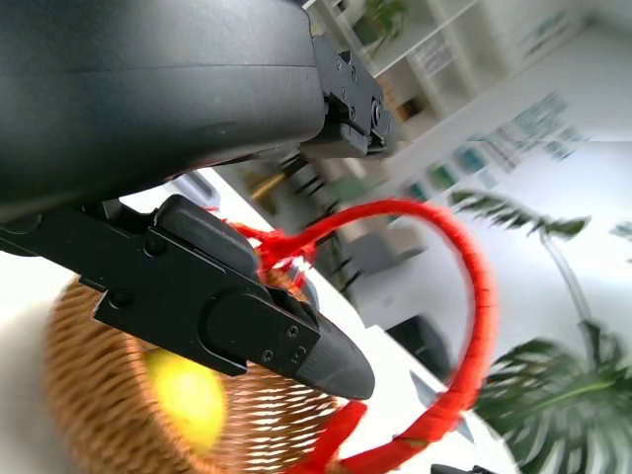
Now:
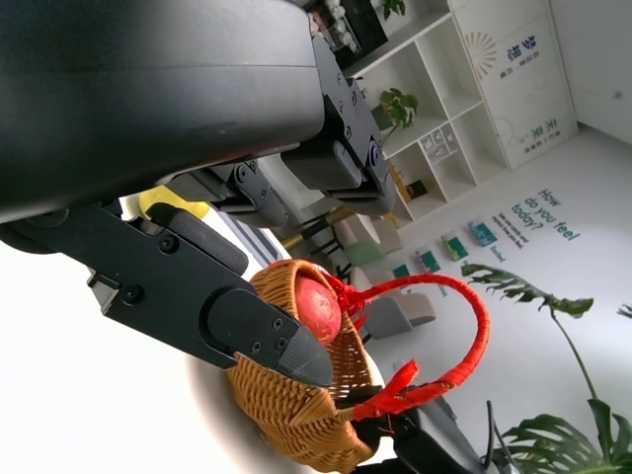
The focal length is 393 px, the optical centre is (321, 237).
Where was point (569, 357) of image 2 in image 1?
[559, 279]
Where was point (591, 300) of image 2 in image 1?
[588, 218]
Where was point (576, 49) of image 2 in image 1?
out of view
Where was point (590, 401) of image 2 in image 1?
[578, 324]
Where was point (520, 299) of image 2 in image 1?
[509, 226]
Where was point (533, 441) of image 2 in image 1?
[521, 367]
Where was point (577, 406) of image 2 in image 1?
[566, 325]
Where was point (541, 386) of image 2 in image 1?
[531, 309]
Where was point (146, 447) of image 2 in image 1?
out of view
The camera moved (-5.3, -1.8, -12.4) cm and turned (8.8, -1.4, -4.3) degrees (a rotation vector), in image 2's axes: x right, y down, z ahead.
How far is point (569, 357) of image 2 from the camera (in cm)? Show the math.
Same point in image 1: (559, 279)
Lens distortion: small
Corrected for the turn = (559, 279) rotated by (-8.8, 1.4, 4.3) degrees = (574, 362)
Shift in x = 574 − 569 = 5 px, too small to triangulate
Depth ≈ 252.3 cm
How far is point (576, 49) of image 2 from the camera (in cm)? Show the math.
Same point in image 1: out of view, so can't triangulate
Depth ≈ 322.1 cm
